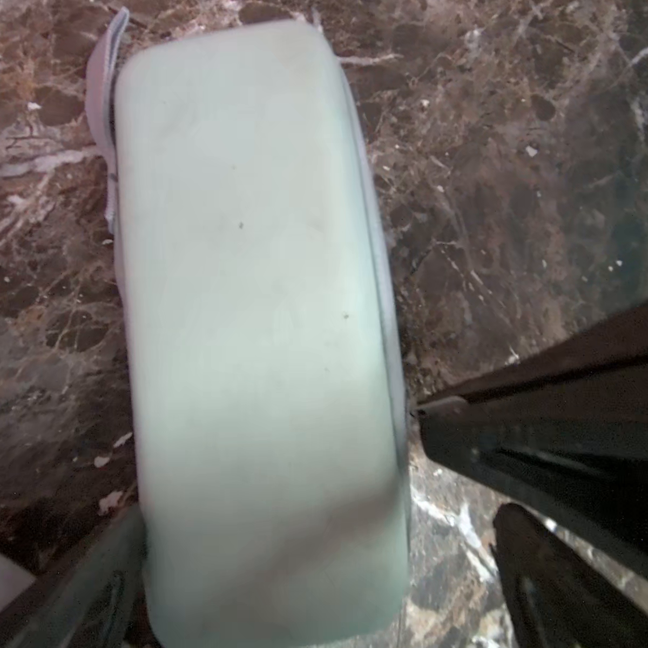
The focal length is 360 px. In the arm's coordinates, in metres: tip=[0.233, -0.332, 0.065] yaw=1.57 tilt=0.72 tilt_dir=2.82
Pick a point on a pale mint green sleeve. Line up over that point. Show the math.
Pale mint green sleeve: at (260, 314)
Where the gripper would land: (314, 520)
Gap right in the image ≈ -0.016 m
Gap up in the image ≈ 0.051 m
Image right, in the arm's axes = (cos(yaw), sin(yaw)) = (cos(1.57), sin(1.57)) = (0.001, 1.000)
Image up, in the arm's axes = (-sin(yaw), cos(yaw)) = (-1.000, 0.001)
Move = gap right × image right + gap up × image up = -0.016 × (0.001, 1.000) + 0.051 × (-1.000, 0.001) = (-0.051, -0.016) m
Goal = tip + move = (0.233, -0.332) + (-0.051, -0.016) = (0.182, -0.348) m
Distance to move = √((-0.051)² + (-0.016)²) = 0.053 m
Lined up to begin with (within 0.02 m)? 0.053 ≥ 0.02, so no
